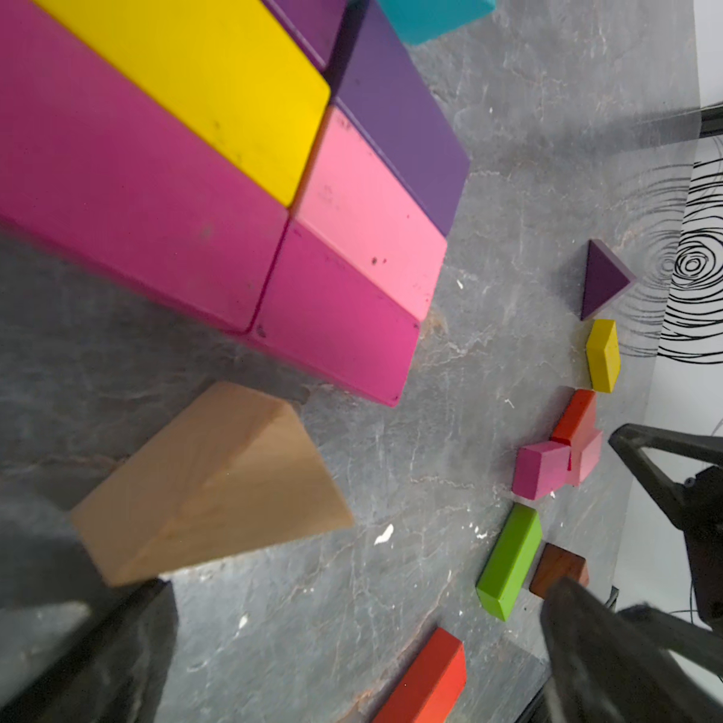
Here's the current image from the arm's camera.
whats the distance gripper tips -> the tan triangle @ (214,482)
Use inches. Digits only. 1.8
